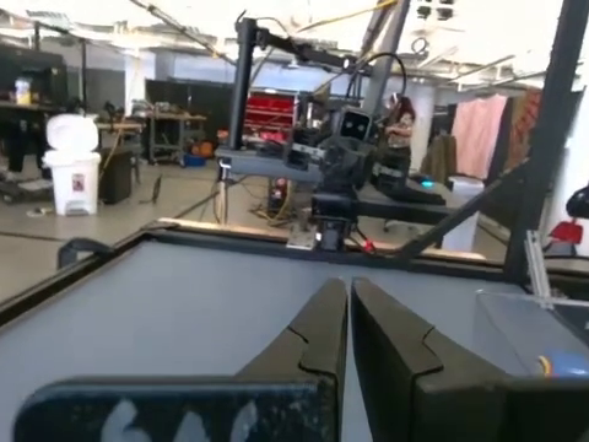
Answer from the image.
How much farther into the scene does the point at (182, 198) lie than the point at (190, 270)?
13.9 feet
Is the distance from the camera to the point at (381, 269) greater than the distance to the point at (470, 103)? Reply YES or NO.
NO
What's the 3D distance the point at (182, 198) to the point at (470, 103)?
11.8 feet
From this vantage point, how far off is the point at (508, 43)?
14.0 feet
What's the straight distance from the point at (6, 102) over to the point at (100, 373)?
15.0 feet
How far is the point at (6, 102) beyond the point at (100, 373) as seen from the camera?
11.6 feet
